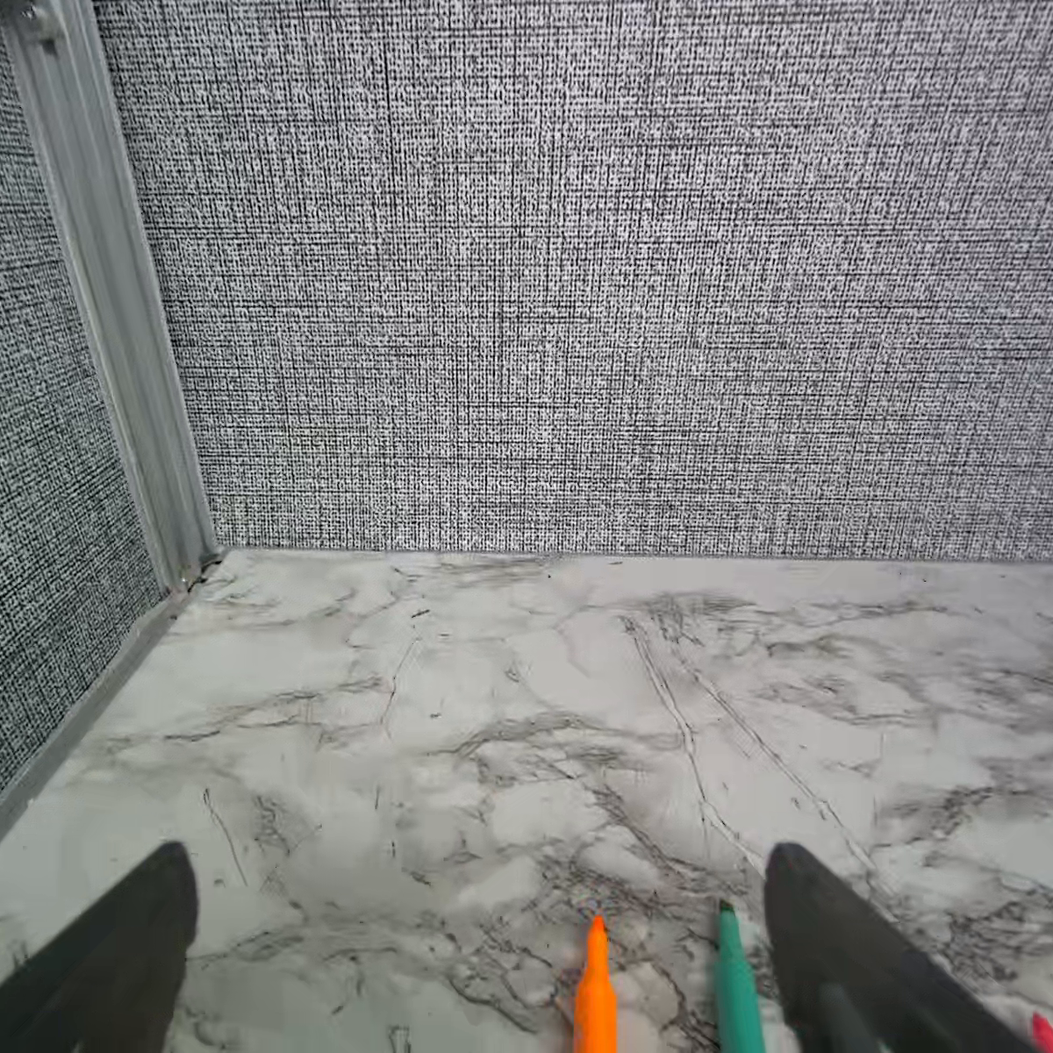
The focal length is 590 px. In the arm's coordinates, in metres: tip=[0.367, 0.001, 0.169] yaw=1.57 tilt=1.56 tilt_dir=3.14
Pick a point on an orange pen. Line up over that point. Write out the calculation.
Orange pen: pixel (597, 984)
Spot straight below the gripper: below the image
Gap right in the image ≈ 0.047 m
Gap up in the image ≈ 0.061 m
Image right, in the arm's axes = (cos(yaw), sin(yaw)) = (cos(1.57), sin(1.57)) = (0.001, 1.000)
Image up, in the arm's axes = (-sin(yaw), cos(yaw)) = (-1.000, 0.001)
Move = gap right × image right + gap up × image up = 0.047 × (0.001, 1.000) + 0.061 × (-1.000, 0.001) = (-0.061, 0.047) m
Goal = tip + move = (0.367, 0.001) + (-0.061, 0.047) = (0.306, 0.048) m
Distance to move = √((-0.061)² + 0.047²) = 0.077 m
Already lined up (within 0.02 m)? 0.077 ≥ 0.02, so no
